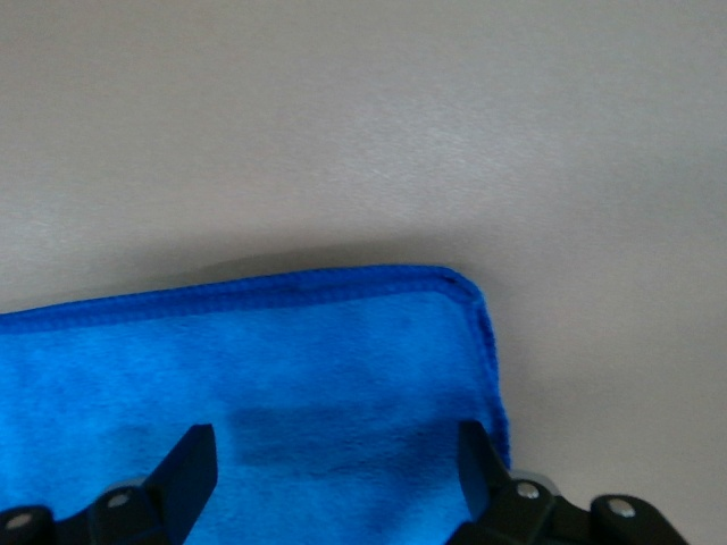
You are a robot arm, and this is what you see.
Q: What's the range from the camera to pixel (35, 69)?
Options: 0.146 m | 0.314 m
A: 0.146 m
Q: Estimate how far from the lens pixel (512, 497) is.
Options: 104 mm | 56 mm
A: 104 mm
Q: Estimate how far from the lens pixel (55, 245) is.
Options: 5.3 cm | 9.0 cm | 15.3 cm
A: 15.3 cm
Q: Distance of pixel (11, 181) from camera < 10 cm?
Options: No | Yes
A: No
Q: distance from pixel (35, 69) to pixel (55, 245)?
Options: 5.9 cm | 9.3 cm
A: 5.9 cm
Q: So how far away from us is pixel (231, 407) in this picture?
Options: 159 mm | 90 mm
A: 159 mm
